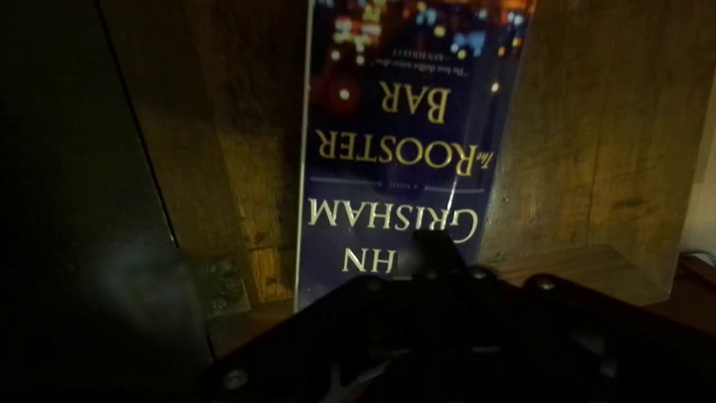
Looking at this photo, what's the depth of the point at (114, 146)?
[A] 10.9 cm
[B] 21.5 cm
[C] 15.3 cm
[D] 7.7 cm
B
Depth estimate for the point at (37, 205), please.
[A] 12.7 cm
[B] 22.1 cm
B
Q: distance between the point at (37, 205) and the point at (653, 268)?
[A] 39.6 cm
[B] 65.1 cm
A
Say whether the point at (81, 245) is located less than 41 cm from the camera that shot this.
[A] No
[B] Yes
B
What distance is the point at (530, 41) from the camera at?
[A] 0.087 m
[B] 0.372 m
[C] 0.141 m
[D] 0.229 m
D
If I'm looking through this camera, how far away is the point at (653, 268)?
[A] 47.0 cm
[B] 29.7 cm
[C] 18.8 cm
B
